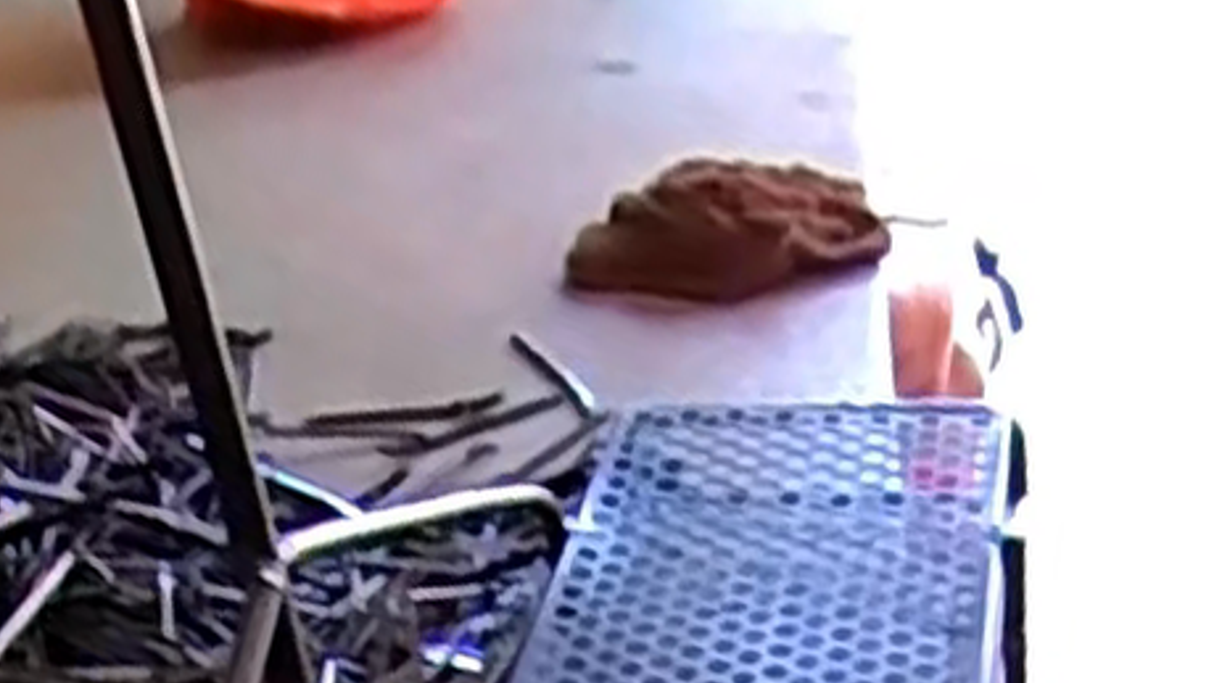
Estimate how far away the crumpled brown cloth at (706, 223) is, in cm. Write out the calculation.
Opposite edges: (575, 237), (889, 237)
Real size ≈ 15.4 cm
Apparent size = 889 - 575 = 314 px
Focal length ≈ 1930 px
Depth = focal length × real size / apparent size = 1930 × 15.4 / 314 = 94.7 cm
